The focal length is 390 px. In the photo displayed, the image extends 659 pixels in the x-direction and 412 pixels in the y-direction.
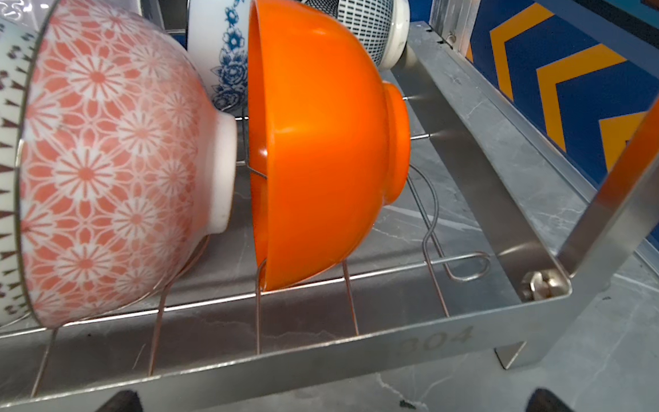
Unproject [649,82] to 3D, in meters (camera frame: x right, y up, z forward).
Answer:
(0.235, 0.085, 0.278)

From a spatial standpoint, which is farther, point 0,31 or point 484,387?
point 484,387

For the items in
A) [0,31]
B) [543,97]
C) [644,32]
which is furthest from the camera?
[543,97]

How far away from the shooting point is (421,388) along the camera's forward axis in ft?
0.590

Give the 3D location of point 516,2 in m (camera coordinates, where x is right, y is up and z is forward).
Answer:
(0.190, 0.194, 0.384)

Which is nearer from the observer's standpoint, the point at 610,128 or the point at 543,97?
the point at 610,128

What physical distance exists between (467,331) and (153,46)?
0.446 ft

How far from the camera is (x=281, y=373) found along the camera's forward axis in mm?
129

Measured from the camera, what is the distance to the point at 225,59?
0.198 m

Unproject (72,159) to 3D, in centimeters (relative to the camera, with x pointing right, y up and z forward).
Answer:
(-6.7, 1.1, 10.1)

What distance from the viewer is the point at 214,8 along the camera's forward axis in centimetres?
18.8

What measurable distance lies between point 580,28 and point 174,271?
1.192ft

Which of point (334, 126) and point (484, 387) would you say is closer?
point (334, 126)

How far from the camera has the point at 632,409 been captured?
0.574 ft

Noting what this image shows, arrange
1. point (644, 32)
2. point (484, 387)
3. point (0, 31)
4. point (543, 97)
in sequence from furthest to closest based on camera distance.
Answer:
point (543, 97) > point (644, 32) > point (484, 387) > point (0, 31)

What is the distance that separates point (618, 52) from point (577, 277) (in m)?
0.251

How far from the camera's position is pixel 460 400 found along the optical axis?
17.7 centimetres

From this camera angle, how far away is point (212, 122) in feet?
0.454

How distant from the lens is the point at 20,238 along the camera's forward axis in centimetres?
10.0

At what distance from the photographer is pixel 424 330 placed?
0.127 metres

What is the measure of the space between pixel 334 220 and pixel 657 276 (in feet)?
0.694

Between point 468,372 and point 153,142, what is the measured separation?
165 millimetres

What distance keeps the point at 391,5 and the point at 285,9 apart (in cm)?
12.0
